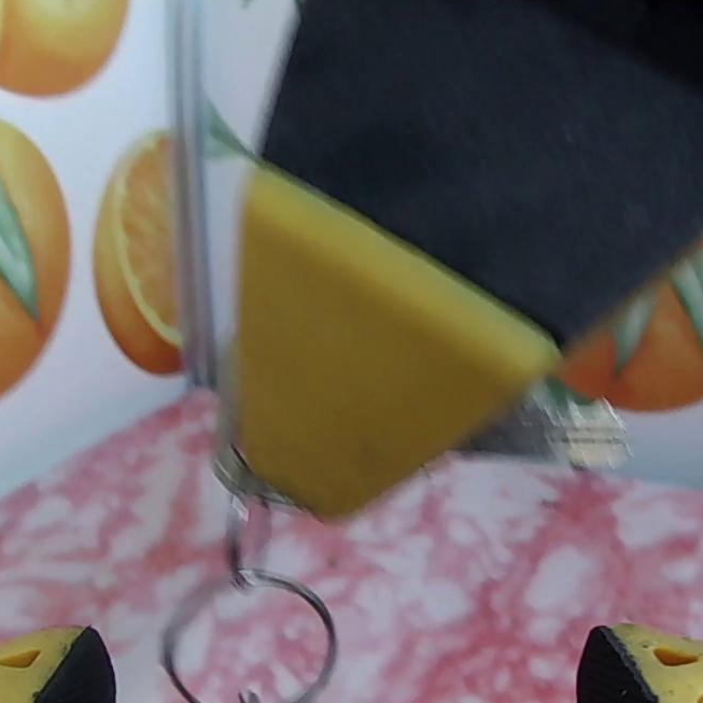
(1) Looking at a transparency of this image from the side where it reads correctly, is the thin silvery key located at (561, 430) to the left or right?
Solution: right
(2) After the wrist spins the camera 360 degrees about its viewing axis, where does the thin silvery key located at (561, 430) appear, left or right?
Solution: right
